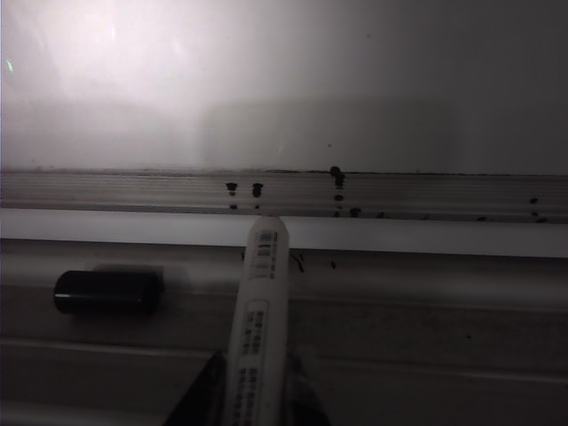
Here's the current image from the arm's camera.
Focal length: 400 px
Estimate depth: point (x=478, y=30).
From the viewpoint of this photo, point (x=478, y=30) is 0.10 m away.
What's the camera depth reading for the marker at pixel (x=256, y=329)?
The range from the camera to the marker at pixel (x=256, y=329) is 0.10 m.
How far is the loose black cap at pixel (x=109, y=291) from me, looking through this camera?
The loose black cap at pixel (x=109, y=291) has a depth from the camera of 0.14 m.
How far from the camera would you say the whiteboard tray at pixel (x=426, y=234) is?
Seen from the camera, the whiteboard tray at pixel (x=426, y=234) lies at a depth of 0.14 m.
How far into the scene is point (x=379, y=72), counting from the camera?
The range from the camera to point (x=379, y=72) is 0.11 m.
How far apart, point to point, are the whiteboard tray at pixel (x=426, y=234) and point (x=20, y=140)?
The vector from the whiteboard tray at pixel (x=426, y=234) to point (x=20, y=140) has a length of 0.14 m.
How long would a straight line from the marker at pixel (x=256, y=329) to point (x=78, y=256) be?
In the real scene, the marker at pixel (x=256, y=329) and point (x=78, y=256) are separated by 0.10 m, point to point.
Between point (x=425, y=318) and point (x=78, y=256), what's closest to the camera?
Depth-wise, of point (x=425, y=318) and point (x=78, y=256), the nearer is point (x=425, y=318).
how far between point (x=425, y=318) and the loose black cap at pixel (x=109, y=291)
The real-world distance between point (x=425, y=318) and the loose black cap at pixel (x=109, y=291) is approximately 0.11 m.
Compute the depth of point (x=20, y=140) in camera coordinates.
Looking through the camera, point (x=20, y=140) is about 0.14 m away.
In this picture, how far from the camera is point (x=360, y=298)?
Point (x=360, y=298) is at a depth of 0.14 m.
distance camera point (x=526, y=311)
From the viewpoint of this photo, point (x=526, y=311) is 0.13 m away.
